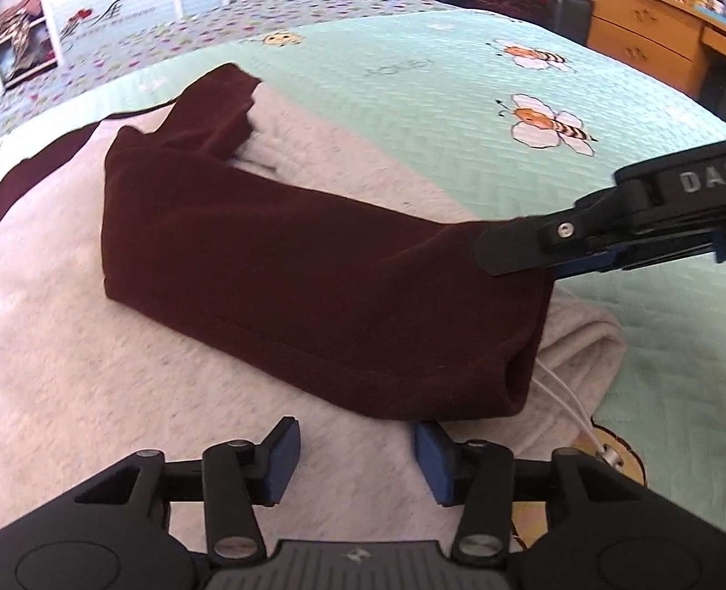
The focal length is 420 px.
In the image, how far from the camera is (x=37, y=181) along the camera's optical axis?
0.309 metres

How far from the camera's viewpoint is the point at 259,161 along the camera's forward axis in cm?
27.1

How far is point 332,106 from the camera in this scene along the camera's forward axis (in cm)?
37.6

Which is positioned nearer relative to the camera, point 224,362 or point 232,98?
point 224,362

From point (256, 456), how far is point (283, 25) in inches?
36.33

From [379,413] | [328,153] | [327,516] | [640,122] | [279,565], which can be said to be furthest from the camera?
[640,122]

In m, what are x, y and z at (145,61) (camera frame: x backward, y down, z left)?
(-0.668, -0.493, 0.443)

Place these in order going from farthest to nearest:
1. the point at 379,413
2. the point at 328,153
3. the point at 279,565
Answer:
the point at 328,153 > the point at 379,413 > the point at 279,565

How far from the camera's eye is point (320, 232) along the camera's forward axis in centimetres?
18.9

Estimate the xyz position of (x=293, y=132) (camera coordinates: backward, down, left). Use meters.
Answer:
(-0.281, -0.118, 0.049)

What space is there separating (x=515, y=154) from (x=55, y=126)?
0.617 m

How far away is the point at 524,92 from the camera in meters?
0.423

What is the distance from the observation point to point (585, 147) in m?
0.328

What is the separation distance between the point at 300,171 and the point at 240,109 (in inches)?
4.41

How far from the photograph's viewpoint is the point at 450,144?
31.5cm

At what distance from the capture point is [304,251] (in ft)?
0.603

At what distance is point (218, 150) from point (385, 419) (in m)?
0.219

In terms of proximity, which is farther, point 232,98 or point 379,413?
point 232,98

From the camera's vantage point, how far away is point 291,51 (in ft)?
1.822

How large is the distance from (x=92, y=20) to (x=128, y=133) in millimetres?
2128

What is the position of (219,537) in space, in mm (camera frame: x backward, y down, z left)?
(-62, 44, 26)

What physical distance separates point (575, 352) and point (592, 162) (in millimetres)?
233

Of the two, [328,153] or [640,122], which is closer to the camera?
[328,153]
